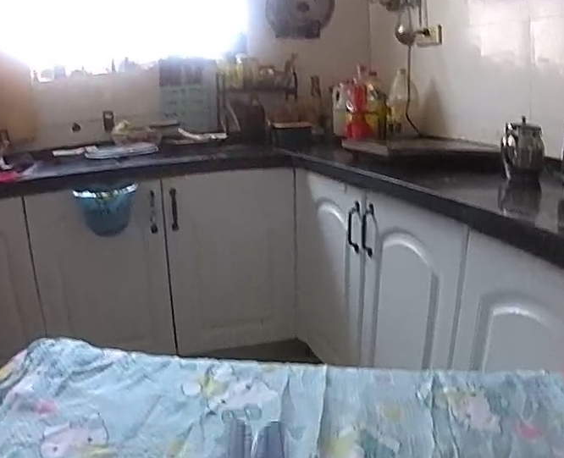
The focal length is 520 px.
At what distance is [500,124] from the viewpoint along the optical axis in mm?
1476

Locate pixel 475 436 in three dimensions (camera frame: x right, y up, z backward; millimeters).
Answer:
(202, -205, -476)

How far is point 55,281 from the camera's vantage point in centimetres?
143.3

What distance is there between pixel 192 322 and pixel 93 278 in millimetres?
347

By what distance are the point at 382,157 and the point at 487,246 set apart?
1.491ft

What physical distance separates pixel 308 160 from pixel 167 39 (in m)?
0.919

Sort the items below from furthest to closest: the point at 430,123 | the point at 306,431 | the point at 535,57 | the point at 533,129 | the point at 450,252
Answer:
the point at 430,123 → the point at 535,57 → the point at 533,129 → the point at 450,252 → the point at 306,431

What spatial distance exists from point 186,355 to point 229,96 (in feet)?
3.241

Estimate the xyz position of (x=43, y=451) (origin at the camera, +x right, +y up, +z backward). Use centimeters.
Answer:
(-24.8, -22.5, -46.3)

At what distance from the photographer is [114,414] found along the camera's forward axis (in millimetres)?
533

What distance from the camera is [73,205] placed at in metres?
1.404

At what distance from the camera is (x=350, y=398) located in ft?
1.839

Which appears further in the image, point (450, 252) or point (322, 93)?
point (322, 93)

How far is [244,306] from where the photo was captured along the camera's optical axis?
65.46 inches

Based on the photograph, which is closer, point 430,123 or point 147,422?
point 147,422

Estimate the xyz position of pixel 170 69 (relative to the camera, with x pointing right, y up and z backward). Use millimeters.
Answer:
(-423, 633, -1945)

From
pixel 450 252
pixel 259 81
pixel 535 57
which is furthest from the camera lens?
pixel 259 81

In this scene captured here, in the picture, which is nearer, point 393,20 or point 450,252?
point 450,252

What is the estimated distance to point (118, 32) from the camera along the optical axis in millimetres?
1899

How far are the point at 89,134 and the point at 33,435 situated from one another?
5.233 feet

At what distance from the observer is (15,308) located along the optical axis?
4.619ft

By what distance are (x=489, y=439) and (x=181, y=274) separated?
47.71 inches

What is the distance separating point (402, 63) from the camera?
1924 mm
